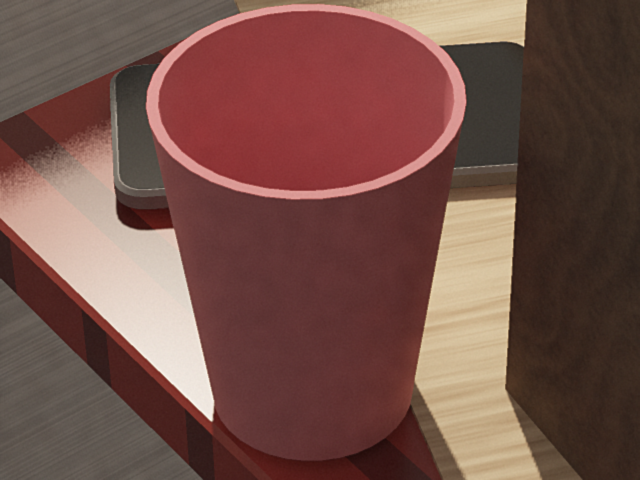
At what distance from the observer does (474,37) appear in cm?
80.0

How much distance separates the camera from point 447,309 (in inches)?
27.35

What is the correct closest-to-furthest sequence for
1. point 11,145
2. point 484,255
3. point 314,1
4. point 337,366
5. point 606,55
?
point 606,55 → point 337,366 → point 484,255 → point 11,145 → point 314,1

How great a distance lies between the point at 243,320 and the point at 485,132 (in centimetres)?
16.5

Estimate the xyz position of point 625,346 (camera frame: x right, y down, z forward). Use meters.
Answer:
(0.078, 0.027, 0.592)

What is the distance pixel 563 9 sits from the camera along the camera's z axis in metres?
0.563

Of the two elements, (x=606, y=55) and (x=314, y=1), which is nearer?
(x=606, y=55)

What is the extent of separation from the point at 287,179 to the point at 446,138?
84 millimetres

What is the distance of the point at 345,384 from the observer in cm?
62.5

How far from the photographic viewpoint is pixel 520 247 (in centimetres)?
62.9

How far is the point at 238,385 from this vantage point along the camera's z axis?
63.4 cm

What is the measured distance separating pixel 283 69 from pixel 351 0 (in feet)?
0.602

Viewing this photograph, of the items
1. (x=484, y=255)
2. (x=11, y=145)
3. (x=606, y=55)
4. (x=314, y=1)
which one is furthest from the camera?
(x=314, y=1)

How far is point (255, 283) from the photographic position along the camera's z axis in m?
0.596

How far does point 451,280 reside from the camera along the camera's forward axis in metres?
0.705

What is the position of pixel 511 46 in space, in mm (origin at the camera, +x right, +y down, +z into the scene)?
(65, -66, 781)

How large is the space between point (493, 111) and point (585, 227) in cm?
16.9

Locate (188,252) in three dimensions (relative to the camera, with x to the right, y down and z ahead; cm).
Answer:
(-3.5, 0.3, 61.0)

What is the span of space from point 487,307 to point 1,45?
0.451 meters

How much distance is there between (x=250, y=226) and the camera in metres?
0.580

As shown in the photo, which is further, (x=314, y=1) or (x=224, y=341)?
(x=314, y=1)

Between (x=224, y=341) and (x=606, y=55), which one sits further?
(x=224, y=341)

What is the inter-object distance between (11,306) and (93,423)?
0.118 meters
